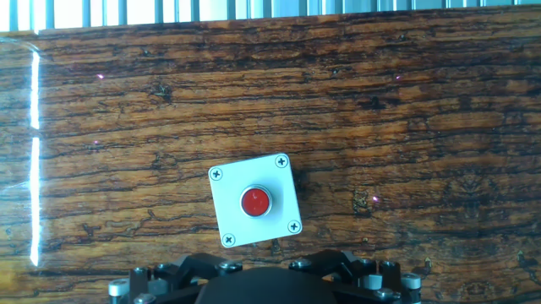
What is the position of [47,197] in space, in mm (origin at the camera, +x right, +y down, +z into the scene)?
(-247, 53, 421)

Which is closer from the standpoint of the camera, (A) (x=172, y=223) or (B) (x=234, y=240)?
(B) (x=234, y=240)

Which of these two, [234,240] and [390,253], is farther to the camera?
[390,253]

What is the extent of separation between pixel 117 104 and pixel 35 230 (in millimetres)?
165

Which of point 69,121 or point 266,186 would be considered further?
point 69,121

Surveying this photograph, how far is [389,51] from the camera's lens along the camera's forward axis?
1.411 ft

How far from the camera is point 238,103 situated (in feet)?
1.40

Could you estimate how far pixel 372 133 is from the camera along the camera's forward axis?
0.43 meters

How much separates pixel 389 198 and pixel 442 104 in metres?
0.12

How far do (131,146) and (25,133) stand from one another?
116mm

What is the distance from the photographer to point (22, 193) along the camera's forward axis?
1.379 feet

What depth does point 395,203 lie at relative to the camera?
42.9cm

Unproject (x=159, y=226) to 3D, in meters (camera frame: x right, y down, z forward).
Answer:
(-0.126, 0.087, 0.424)

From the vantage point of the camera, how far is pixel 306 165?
42.7 centimetres

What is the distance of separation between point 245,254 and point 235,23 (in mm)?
258

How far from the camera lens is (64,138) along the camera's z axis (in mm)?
422

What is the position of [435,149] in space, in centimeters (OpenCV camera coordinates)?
(18.3, 0.1, 43.0)

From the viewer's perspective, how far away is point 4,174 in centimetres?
42.0

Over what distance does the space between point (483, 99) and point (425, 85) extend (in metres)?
0.07

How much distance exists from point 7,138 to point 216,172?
255 millimetres

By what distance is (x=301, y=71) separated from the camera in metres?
0.43
